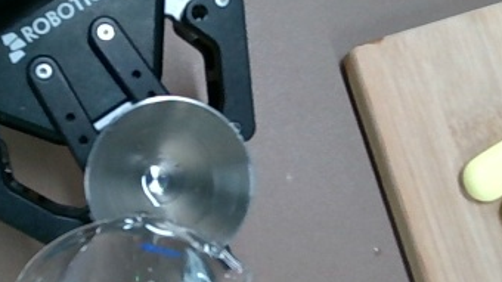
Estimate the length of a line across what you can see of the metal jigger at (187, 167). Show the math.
Real size ≈ 4.5 cm
Edge pixels: (92, 149), (253, 180)
Size in pixels = √((253 − 92)² + (180 − 149)²) = 164 px
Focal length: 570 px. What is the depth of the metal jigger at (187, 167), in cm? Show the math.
Depth = focal length × real size / size in pixels = 570 × 4.5 / 164 = 15.6 cm
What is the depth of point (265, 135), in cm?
29.3
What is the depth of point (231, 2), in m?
0.193
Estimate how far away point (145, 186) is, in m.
0.164
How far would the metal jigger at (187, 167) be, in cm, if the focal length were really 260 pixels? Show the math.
Depth = focal length × real size / size in pixels = 260 × 4.5 / 164 = 7.1 cm
